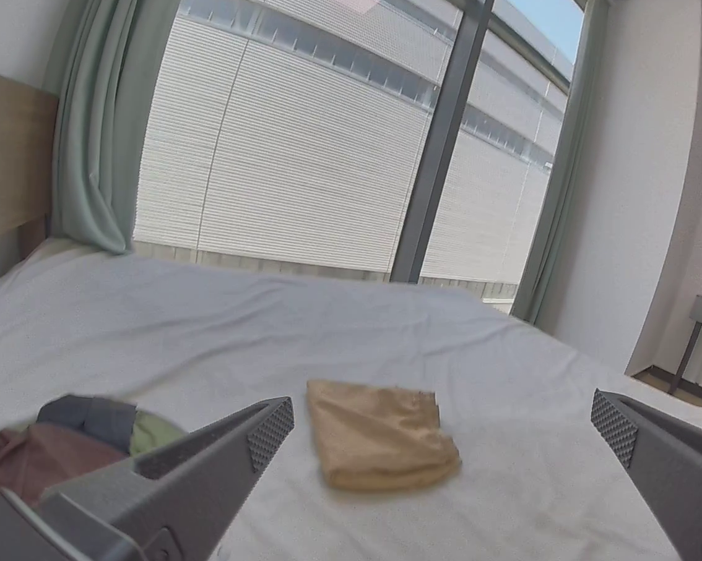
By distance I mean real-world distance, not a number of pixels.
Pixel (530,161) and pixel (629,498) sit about 2.05 m from each other.
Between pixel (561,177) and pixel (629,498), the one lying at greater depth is pixel (561,177).
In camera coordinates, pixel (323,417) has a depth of 0.55 m.
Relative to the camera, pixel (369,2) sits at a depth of 1.21 m.
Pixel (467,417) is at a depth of 0.65 m.
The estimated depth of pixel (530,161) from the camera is 1.85 m.
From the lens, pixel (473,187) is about 1.73 m away.
